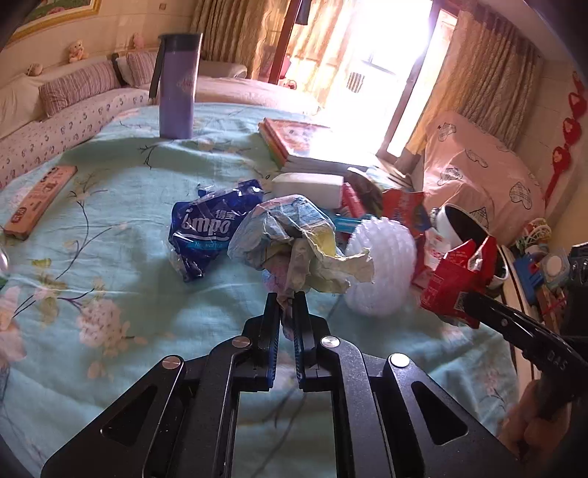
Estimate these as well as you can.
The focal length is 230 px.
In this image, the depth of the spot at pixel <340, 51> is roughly 242.9 cm.
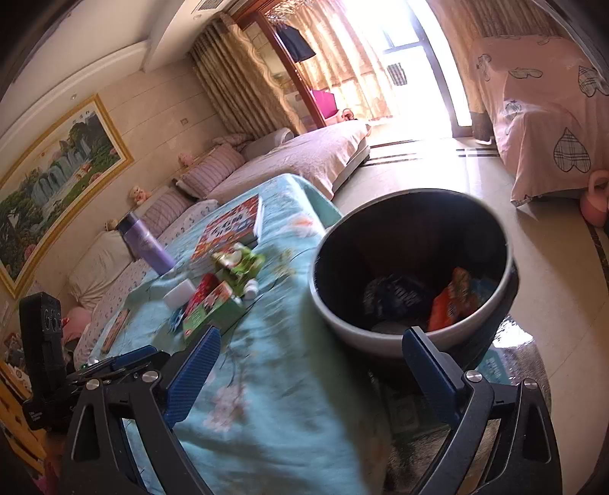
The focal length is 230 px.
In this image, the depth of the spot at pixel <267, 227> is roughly 43.9 cm.
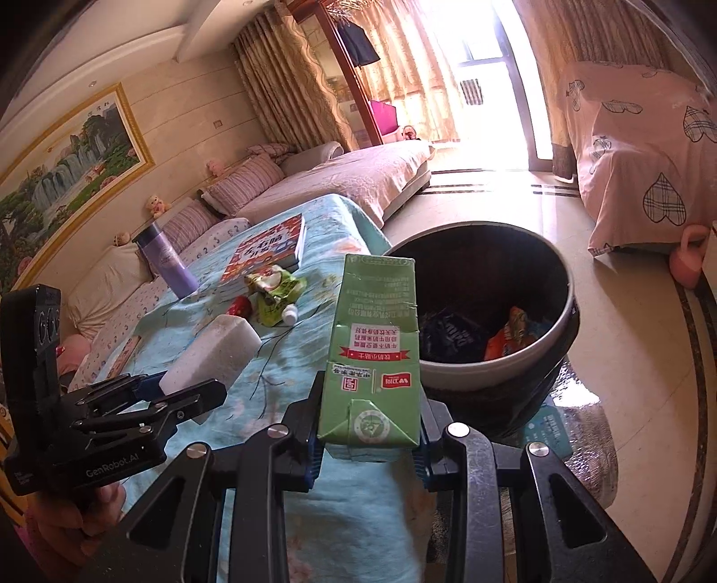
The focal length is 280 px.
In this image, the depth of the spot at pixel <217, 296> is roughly 46.8 cm.
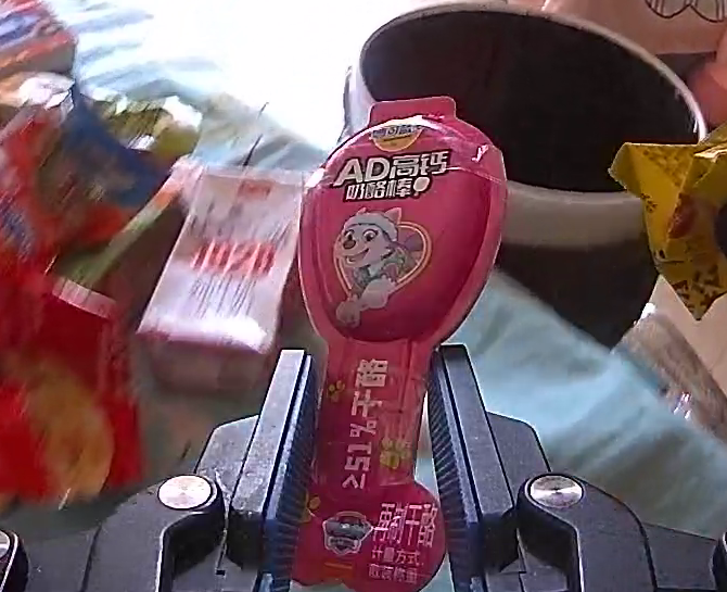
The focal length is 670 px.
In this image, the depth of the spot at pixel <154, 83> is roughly 35.2 cm.
